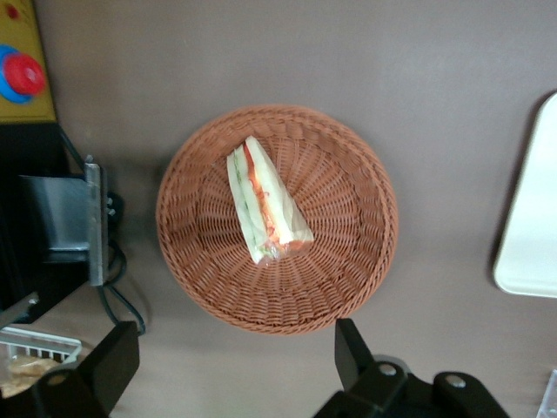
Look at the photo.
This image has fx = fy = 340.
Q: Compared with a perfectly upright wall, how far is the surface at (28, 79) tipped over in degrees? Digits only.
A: 19
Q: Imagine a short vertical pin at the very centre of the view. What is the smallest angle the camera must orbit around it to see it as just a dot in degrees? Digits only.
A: 17
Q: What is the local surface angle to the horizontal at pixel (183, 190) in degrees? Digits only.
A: 63
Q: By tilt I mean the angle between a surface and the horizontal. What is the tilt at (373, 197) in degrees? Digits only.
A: 65
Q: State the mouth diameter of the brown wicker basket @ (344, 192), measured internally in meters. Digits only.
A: 0.273
